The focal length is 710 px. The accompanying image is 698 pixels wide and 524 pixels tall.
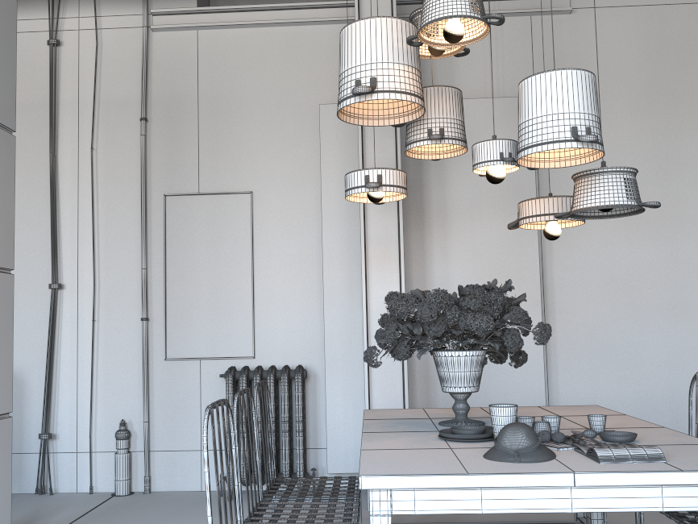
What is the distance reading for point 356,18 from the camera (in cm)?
516

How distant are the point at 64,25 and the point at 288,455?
3960mm

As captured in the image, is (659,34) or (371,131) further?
(659,34)

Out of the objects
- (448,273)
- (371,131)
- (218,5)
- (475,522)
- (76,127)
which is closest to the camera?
(475,522)

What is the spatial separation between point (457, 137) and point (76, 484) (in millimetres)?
4104

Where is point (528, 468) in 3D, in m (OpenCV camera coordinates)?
(0.53, 0.61, 2.12)

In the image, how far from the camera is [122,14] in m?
5.94

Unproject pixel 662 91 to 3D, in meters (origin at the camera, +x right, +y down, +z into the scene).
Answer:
(2.49, -1.35, 5.74)

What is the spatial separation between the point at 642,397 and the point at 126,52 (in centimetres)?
495

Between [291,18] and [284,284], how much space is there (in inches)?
85.6

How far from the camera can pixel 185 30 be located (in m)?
5.90

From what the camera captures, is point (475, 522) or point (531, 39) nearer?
point (475, 522)

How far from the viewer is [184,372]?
5632 mm

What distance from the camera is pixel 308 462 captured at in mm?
5537

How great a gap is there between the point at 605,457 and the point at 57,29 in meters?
5.55

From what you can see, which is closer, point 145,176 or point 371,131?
point 371,131

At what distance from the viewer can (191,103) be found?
585 centimetres

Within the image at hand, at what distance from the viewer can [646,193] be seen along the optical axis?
223 inches

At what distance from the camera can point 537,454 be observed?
224cm

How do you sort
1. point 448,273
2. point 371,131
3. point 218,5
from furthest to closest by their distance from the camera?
point 218,5 → point 448,273 → point 371,131

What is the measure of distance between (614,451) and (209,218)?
13.6ft

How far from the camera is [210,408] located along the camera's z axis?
7.70ft

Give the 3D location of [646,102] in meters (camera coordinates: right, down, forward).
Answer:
(2.36, -1.26, 5.73)
